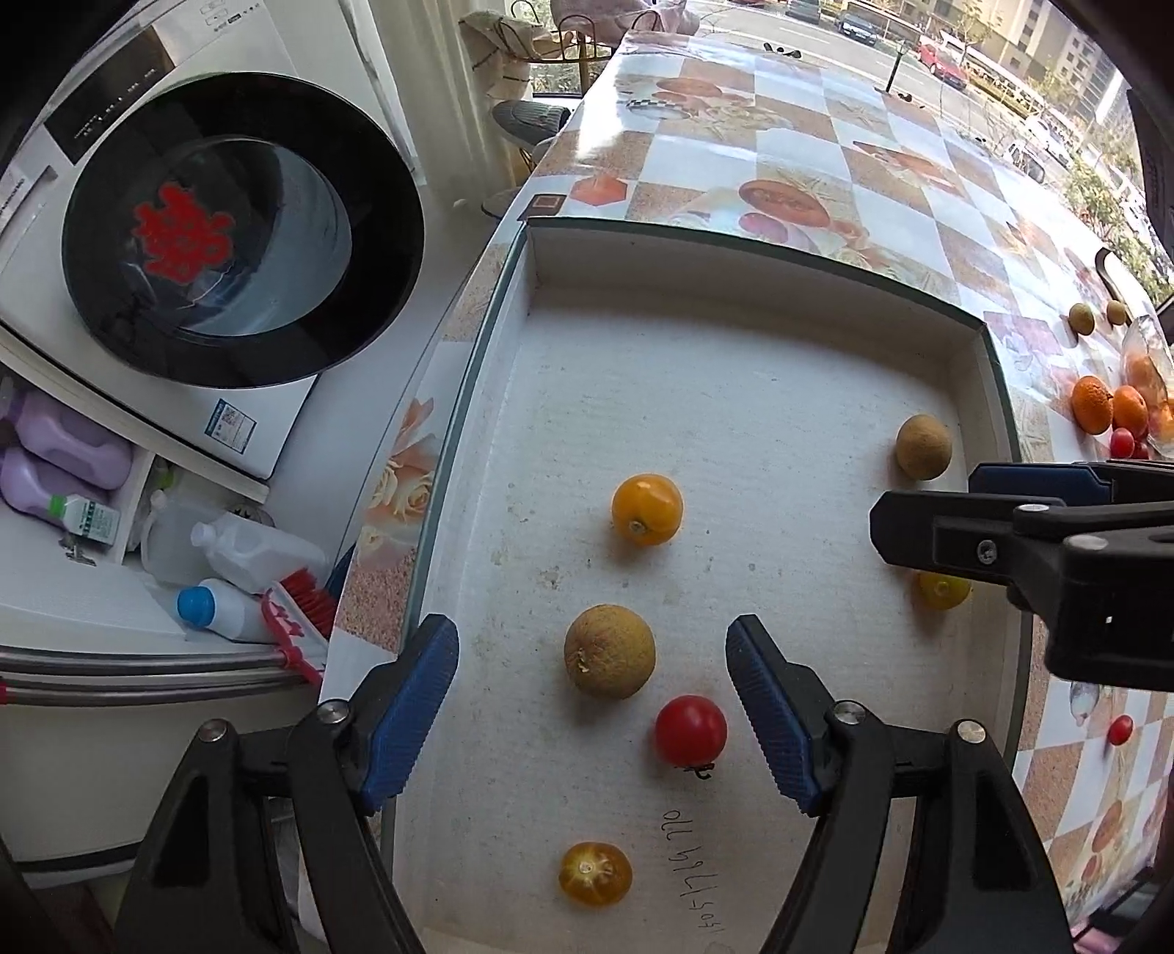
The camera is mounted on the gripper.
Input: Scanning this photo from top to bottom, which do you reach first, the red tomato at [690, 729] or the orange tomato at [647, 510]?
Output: The orange tomato
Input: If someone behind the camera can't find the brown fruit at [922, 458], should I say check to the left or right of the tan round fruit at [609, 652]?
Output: Right
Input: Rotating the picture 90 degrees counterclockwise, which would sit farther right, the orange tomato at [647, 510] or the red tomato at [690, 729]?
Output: The red tomato
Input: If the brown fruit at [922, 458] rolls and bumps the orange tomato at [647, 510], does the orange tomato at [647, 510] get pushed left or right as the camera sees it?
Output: Left
